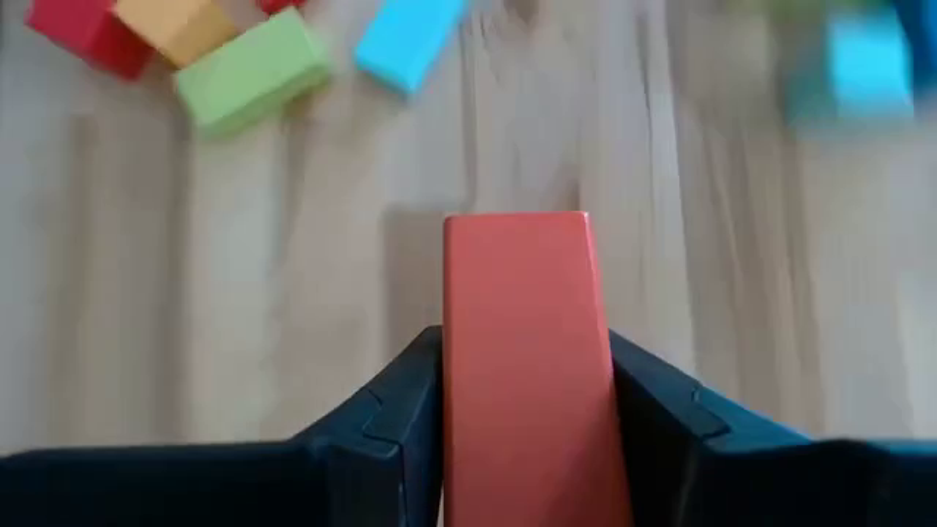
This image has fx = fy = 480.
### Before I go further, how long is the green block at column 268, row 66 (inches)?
2.4 in

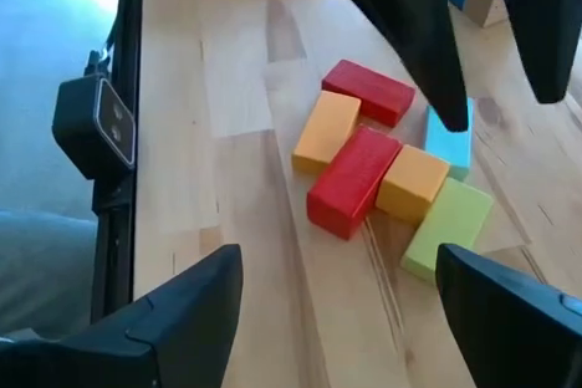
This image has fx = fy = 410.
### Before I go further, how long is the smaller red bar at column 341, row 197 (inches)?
2.5 in

